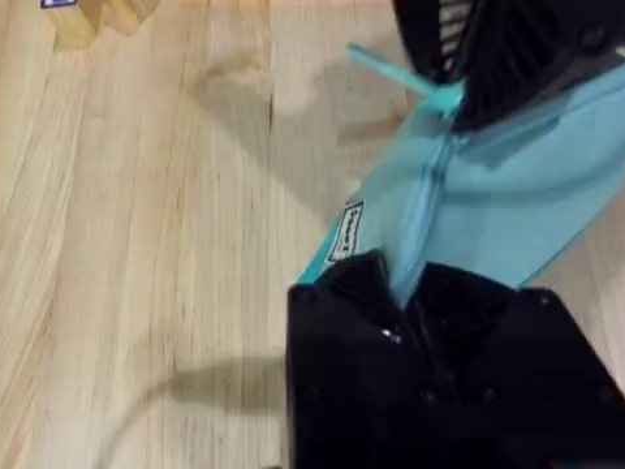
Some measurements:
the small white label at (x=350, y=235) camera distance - 214 millimetres
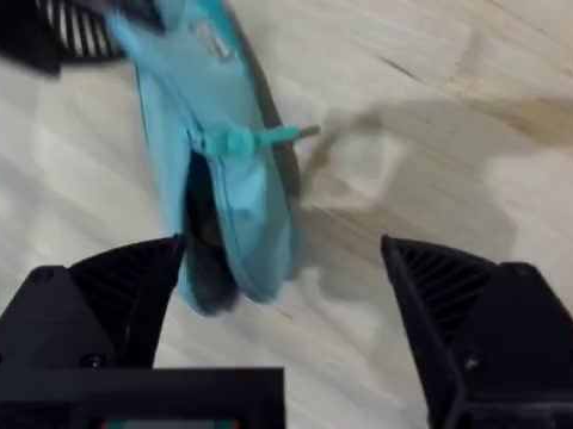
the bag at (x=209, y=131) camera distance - 264 millimetres
